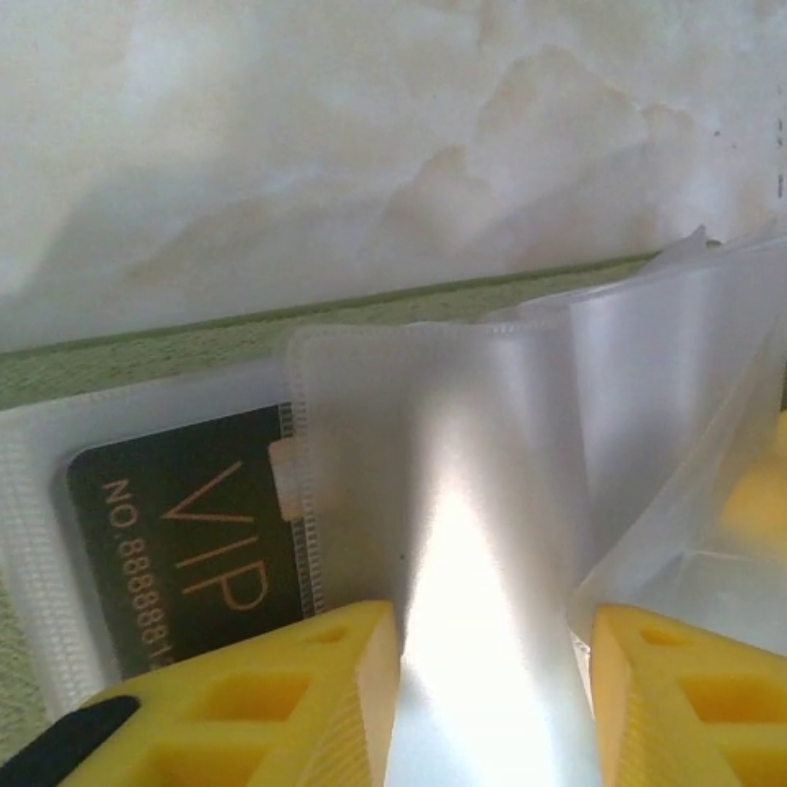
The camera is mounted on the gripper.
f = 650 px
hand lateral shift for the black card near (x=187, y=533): 39 millimetres to the left
